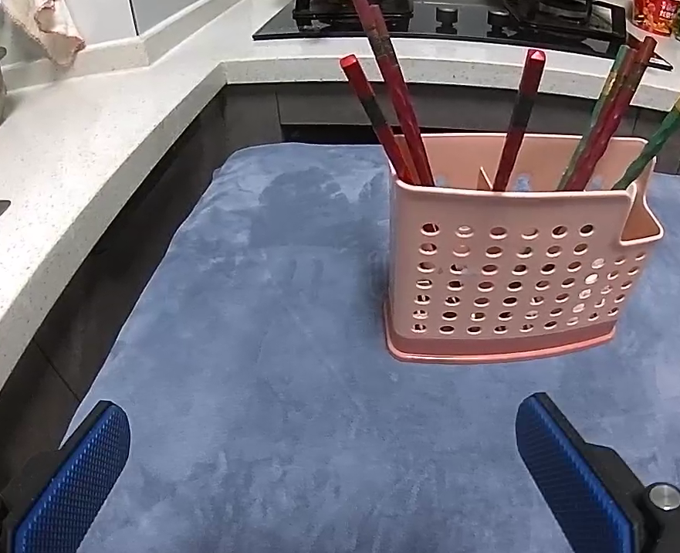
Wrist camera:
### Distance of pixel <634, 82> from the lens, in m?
0.234 m

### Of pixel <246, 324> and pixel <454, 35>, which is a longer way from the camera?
pixel <454, 35>

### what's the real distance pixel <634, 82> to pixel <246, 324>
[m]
0.327 m

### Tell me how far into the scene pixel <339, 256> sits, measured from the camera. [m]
0.415 m

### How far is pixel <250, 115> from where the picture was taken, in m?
0.737 m

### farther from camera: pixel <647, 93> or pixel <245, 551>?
pixel <647, 93>

